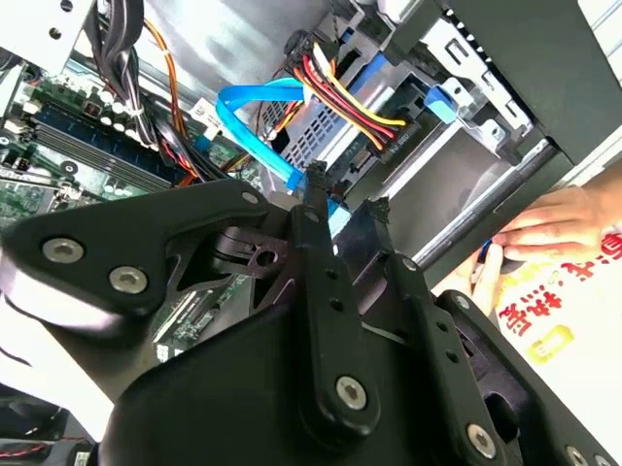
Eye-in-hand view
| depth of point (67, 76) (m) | 0.260 |
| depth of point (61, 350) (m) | 0.062 |
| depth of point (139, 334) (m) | 0.068 |
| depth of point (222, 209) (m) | 0.099 |
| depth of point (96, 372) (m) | 0.062 |
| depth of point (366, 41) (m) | 0.222 |
